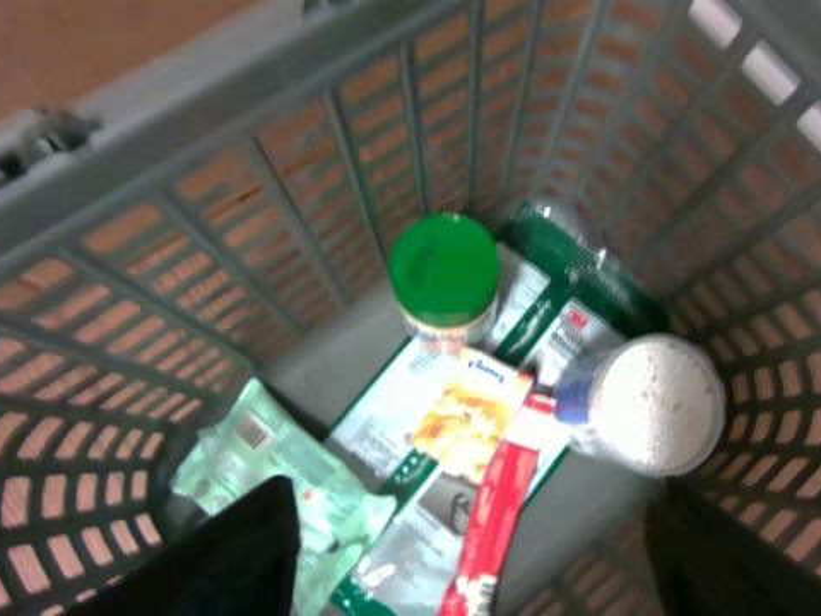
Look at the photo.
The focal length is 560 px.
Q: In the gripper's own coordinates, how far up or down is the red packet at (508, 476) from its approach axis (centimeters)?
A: down: 19.1
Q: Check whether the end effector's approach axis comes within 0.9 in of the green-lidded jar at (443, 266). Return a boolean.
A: False
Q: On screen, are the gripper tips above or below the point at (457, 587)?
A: Above
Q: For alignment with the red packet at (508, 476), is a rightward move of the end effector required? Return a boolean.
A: True
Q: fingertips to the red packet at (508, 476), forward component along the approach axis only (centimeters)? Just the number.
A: 21.2
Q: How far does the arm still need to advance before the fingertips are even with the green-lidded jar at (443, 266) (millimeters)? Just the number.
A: 237
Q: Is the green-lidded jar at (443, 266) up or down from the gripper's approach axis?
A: down
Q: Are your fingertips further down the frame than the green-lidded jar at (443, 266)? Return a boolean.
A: True
